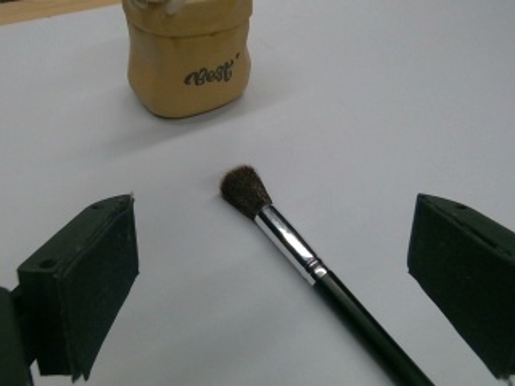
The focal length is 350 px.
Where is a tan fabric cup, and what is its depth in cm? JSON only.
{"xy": [190, 60], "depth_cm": 20.6}
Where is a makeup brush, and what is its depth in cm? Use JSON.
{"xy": [242, 187], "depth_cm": 18.9}
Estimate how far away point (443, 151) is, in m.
0.23
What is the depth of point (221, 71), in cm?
22.0
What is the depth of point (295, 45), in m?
0.31
